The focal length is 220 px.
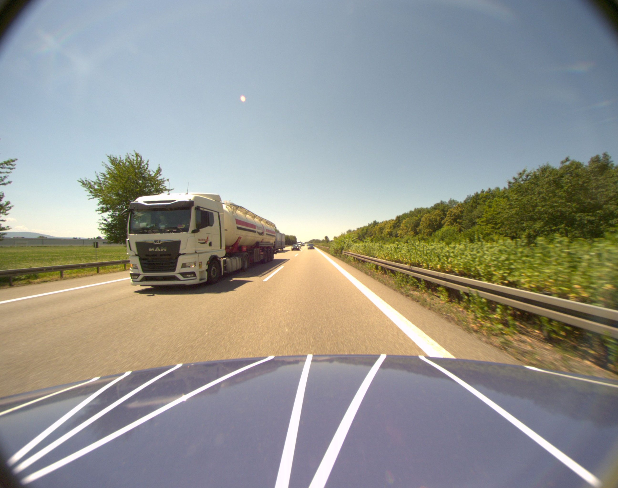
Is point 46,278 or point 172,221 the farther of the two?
point 46,278

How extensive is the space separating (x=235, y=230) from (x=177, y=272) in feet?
13.9

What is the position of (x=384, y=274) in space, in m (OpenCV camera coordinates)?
(3.45, 1.31, 10.08)

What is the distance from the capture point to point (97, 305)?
6438mm

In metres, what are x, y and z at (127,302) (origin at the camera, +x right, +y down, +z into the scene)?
(-5.66, 1.73, 6.73)

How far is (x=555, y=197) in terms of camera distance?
2722cm

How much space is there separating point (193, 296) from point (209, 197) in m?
4.46

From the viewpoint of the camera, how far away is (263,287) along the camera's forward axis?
8404 millimetres

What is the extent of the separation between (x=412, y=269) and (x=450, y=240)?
38.5m

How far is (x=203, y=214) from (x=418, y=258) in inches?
294

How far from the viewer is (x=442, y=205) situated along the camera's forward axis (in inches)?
2689

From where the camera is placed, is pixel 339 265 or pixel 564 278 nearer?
pixel 564 278

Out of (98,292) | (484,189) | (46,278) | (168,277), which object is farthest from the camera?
(484,189)

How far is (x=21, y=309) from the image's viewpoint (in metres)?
6.27

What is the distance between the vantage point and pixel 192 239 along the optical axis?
7.50m

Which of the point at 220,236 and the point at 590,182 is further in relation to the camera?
the point at 590,182

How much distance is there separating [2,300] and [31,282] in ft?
17.1

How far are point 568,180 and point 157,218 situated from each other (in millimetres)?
41937

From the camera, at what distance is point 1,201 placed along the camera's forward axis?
1213 cm

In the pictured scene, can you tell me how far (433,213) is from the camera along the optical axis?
69.2 meters

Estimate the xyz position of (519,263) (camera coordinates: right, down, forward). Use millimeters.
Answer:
(3840, 314, 3977)

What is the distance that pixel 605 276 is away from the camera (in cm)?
281

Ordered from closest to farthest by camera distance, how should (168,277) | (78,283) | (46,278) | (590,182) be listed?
(168,277), (78,283), (46,278), (590,182)
